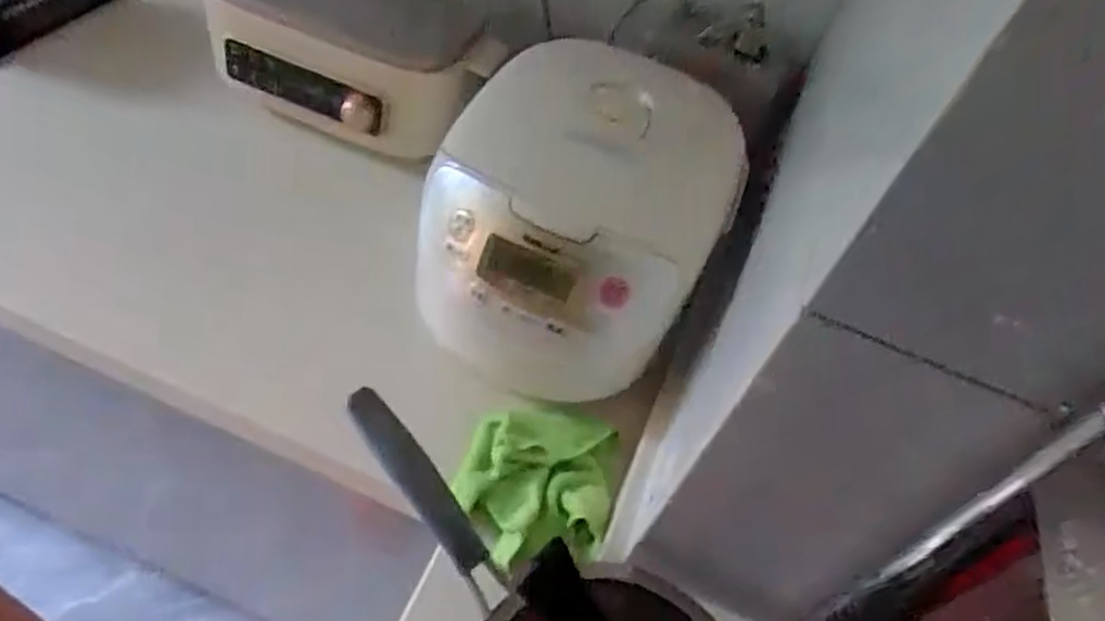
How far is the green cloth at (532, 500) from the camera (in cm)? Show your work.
Endpoints: (449, 488), (610, 488)
Real size ≈ 13.7 cm
Size in pixels = 610 - 449 = 161 px
Focal length ≈ 740 px
Depth = focal length * real size / size in pixels = 740 * 13.7 / 161 = 63.0 cm
